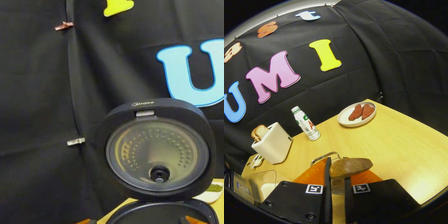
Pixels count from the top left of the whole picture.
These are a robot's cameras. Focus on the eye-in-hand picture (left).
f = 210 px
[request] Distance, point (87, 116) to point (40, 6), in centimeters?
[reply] Roughly 77.7 centimeters.
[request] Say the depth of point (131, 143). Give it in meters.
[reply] It's roughly 0.409 meters from the lens.
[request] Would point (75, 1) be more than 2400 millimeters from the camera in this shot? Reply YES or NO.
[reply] NO
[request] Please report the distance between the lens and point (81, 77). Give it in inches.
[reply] It's 44.6 inches away.
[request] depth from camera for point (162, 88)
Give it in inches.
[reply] 36.4 inches from the camera.
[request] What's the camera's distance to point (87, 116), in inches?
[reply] 44.9 inches.
